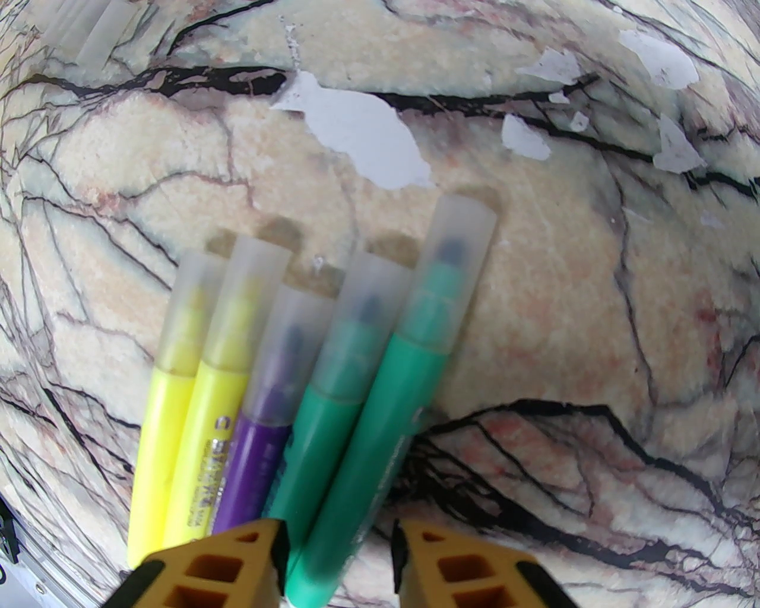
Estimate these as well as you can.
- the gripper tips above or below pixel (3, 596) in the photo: above
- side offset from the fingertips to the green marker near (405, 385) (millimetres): 12 right
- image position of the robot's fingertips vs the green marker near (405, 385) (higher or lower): lower
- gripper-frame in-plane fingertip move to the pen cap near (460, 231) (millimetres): 27 right, 58 up
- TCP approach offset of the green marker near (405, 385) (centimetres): 1.5
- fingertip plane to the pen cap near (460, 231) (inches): 1.4
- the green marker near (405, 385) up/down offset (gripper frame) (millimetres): 27 up
